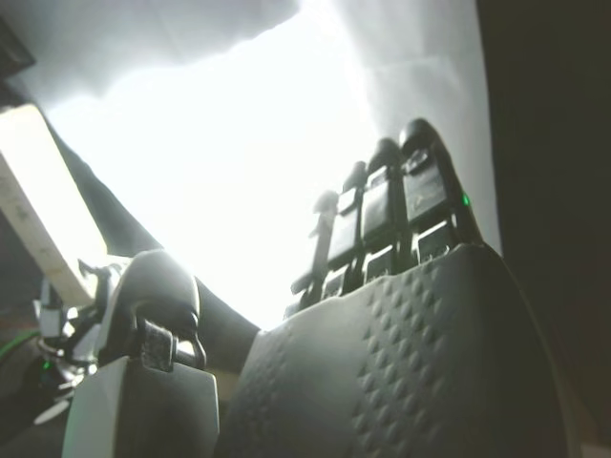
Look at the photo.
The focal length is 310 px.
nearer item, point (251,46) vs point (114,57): point (251,46)
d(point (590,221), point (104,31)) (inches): 23.4
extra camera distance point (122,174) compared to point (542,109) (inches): 12.7
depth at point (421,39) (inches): 9.2
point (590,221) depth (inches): 12.0
